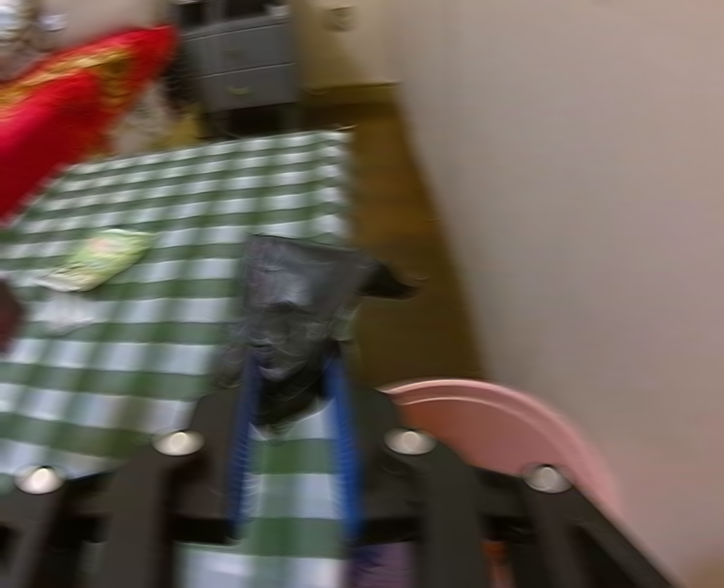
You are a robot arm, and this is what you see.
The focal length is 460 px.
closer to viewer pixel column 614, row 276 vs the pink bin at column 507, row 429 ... pixel column 614, row 276
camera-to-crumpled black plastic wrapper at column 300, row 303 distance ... 126 millimeters
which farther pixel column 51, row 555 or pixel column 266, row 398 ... pixel column 266, row 398
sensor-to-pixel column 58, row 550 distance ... 51 millimeters
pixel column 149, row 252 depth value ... 457 millimeters
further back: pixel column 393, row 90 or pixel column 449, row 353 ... pixel column 393, row 90
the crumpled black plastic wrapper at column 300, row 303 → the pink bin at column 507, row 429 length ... 299 millimeters
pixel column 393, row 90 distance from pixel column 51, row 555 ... 1694 millimeters
